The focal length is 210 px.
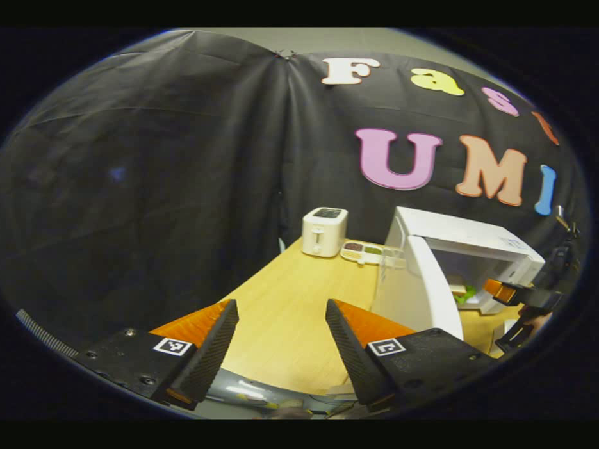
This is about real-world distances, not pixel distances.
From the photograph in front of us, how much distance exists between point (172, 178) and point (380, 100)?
0.803m

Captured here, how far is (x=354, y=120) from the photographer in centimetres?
70.1

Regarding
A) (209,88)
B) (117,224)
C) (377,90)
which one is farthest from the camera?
(377,90)

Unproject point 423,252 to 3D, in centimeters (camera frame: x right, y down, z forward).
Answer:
(19.5, 4.9, 27.4)

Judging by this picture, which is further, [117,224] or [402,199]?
[402,199]

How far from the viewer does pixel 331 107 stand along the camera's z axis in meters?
0.715

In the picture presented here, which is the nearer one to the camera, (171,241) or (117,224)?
(117,224)

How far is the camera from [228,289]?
2.530 ft

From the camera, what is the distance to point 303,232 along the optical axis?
0.693m

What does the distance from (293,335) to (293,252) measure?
0.404 m

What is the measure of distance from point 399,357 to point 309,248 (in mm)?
636

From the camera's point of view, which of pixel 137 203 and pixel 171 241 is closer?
pixel 137 203

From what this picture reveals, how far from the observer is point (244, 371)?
0.251 m

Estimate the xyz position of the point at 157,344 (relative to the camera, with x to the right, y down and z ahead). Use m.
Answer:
(-0.058, 0.058, 0.055)

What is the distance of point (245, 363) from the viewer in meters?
0.268

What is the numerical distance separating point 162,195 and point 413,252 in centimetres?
60.2

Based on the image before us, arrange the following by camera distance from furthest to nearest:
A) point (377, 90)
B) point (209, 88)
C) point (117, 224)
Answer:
point (377, 90) → point (209, 88) → point (117, 224)

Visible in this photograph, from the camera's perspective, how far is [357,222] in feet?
2.775

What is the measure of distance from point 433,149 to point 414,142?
0.079 meters

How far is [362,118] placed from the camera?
681mm

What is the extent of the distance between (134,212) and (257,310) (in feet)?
1.384

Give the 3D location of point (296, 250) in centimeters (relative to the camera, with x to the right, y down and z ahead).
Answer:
(-1.1, 10.9, 73.6)

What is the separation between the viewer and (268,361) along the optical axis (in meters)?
0.279
